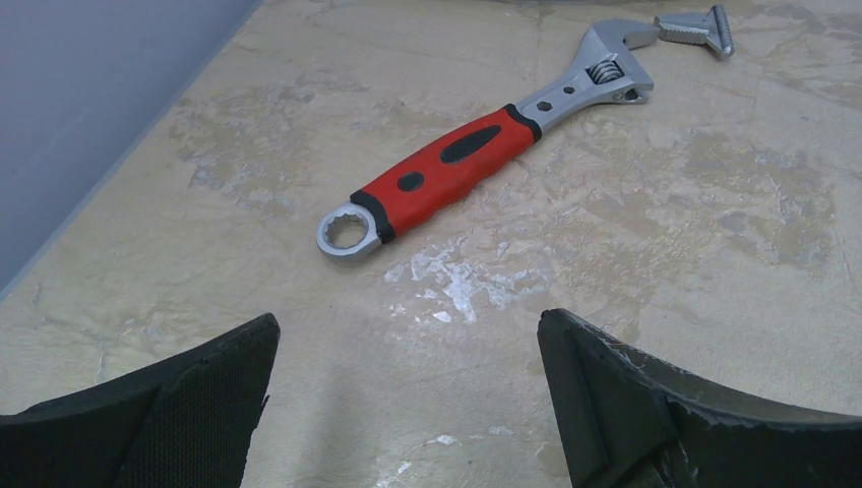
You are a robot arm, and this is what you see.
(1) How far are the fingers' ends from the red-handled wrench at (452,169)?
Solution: approximately 10.2 cm
